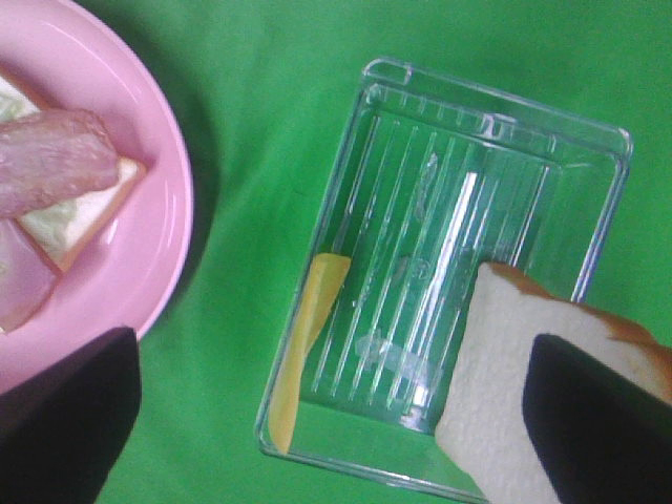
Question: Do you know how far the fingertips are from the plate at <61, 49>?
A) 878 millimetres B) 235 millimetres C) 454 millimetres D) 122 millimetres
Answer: B

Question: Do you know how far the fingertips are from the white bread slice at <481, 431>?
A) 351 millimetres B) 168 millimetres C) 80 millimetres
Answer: B

